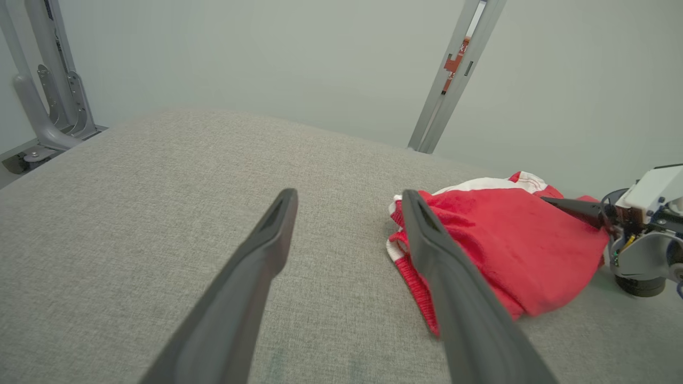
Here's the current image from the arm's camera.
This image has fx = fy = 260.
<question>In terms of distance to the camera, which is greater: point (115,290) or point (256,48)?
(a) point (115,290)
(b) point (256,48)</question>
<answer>b</answer>
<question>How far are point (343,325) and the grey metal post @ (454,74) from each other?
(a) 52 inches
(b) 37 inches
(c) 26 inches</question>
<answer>c</answer>
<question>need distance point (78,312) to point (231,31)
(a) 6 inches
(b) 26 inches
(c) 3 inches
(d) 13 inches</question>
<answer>b</answer>
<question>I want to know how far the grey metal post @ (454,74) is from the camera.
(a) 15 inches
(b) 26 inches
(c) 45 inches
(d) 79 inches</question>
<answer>b</answer>
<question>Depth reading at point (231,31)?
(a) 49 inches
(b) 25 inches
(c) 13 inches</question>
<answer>b</answer>
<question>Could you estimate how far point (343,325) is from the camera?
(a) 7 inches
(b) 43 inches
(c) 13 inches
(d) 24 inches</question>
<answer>a</answer>
